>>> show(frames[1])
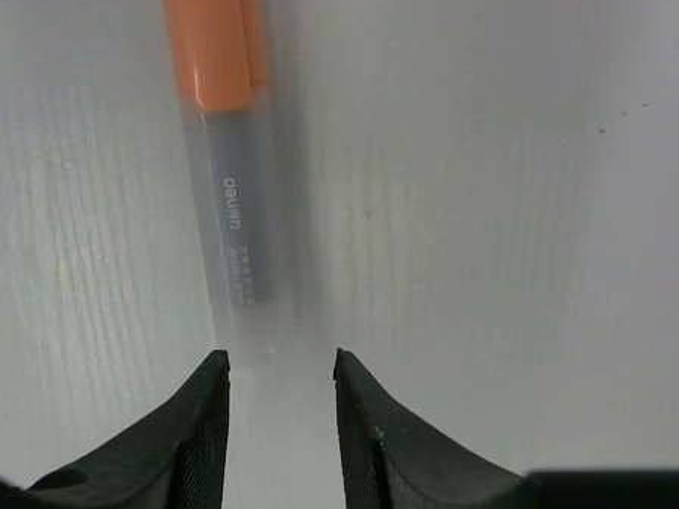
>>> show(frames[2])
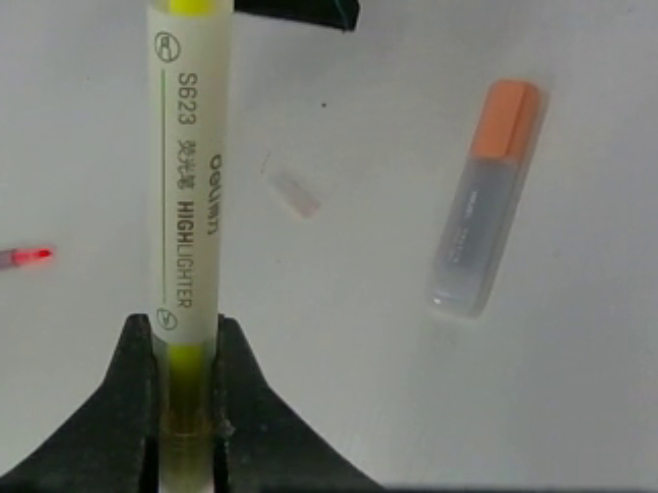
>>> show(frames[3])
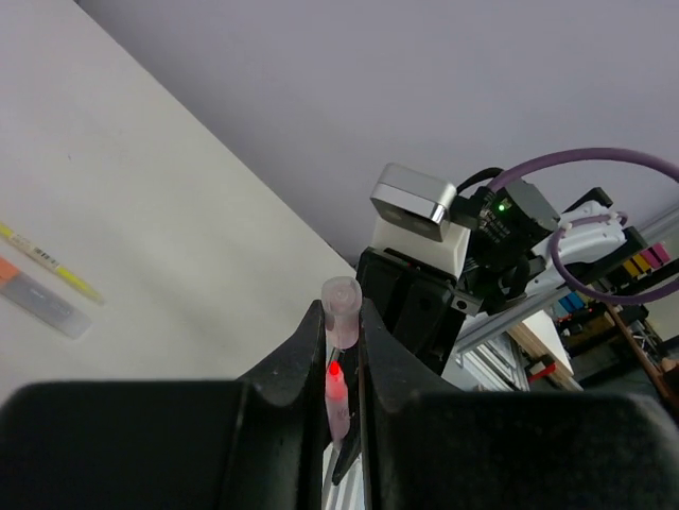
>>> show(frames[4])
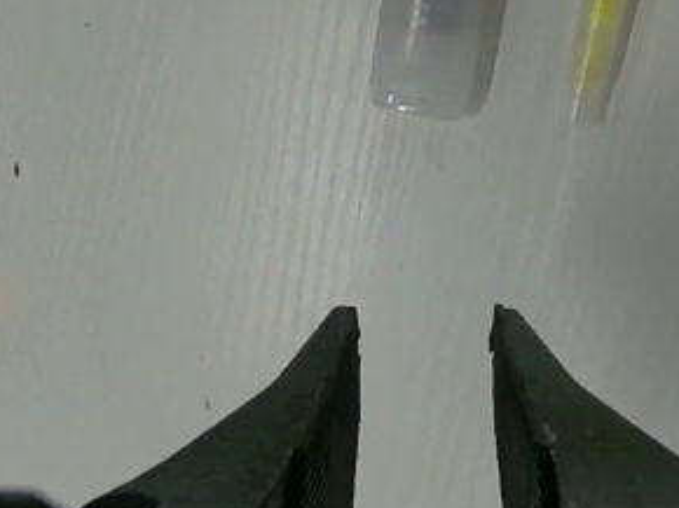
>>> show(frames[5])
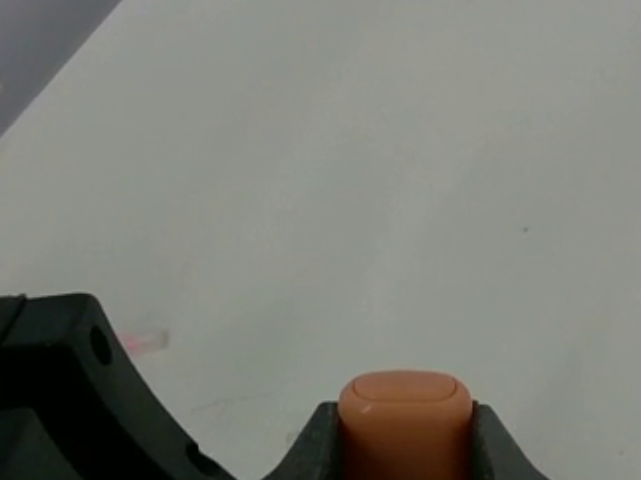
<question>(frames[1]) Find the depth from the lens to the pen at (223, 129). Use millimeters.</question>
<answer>158</answer>
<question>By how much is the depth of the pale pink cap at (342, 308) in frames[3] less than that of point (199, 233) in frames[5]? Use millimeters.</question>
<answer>354</answer>
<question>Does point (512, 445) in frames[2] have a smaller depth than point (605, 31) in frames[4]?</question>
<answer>nope</answer>
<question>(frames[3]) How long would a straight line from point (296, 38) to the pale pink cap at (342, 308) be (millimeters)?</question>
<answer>698</answer>
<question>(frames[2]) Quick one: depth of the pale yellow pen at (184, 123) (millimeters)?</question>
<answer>92</answer>
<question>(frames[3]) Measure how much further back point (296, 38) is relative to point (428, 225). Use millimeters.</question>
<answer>482</answer>
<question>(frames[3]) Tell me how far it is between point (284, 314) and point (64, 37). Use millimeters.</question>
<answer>529</answer>
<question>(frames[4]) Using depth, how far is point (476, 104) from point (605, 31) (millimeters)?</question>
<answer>34</answer>
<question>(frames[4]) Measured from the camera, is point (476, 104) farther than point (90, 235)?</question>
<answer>nope</answer>
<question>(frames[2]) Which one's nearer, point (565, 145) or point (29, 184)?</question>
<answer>point (565, 145)</answer>
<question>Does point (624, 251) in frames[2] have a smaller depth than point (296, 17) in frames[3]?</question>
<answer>yep</answer>
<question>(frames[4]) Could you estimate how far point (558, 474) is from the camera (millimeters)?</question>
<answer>83</answer>
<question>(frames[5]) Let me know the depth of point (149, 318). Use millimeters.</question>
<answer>466</answer>
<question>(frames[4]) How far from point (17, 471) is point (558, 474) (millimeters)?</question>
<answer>235</answer>
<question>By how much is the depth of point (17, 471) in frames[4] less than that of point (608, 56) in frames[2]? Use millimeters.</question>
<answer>117</answer>
